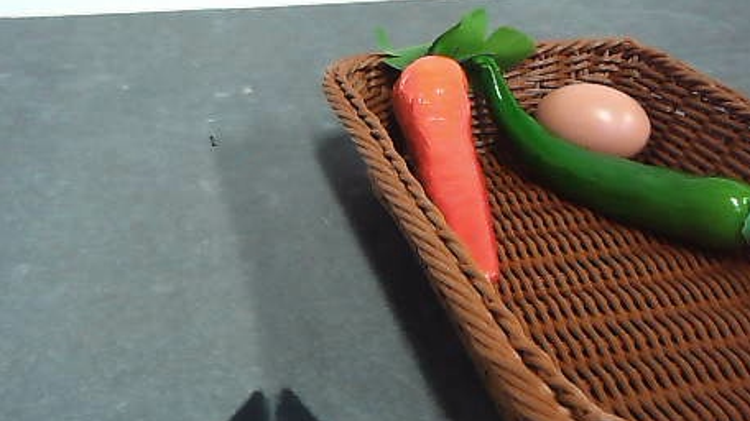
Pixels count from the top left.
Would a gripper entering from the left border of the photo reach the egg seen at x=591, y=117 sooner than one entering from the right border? no
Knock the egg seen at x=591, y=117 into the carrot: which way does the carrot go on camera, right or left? left
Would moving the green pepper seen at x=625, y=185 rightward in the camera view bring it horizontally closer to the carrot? no
